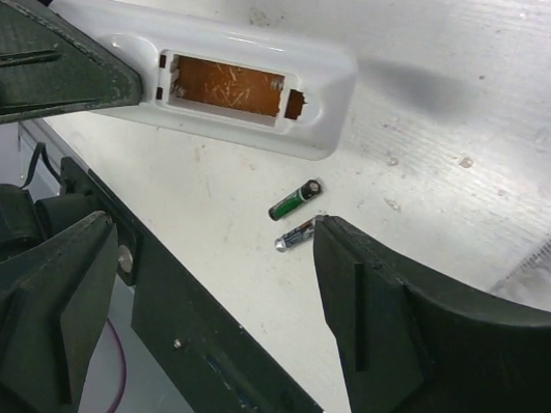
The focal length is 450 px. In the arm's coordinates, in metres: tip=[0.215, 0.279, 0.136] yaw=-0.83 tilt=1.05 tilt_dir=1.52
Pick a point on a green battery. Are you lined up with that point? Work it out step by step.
Green battery: at (302, 196)
Going straight down, the gripper lands at: (413, 169)
Error right in the image ≈ -0.065 m
Error up in the image ≈ -0.027 m
Image right, in the arm's axes = (cos(yaw), sin(yaw)) = (cos(-0.83), sin(-0.83)) = (0.675, -0.738)
Image up, in the arm's axes = (-sin(yaw), cos(yaw)) = (0.738, 0.675)
Move = error right * image right + error up * image up = -0.065 * (0.675, -0.738) + (-0.027) * (0.738, 0.675) = (-0.064, 0.030) m
Goal = tip + move = (0.215, 0.279) + (-0.064, 0.030) = (0.151, 0.309) m
Length of the move = sqrt((-0.064)^2 + 0.030^2) = 0.071 m
Lined up (within 0.02 m)? 0.071 >= 0.02, so no
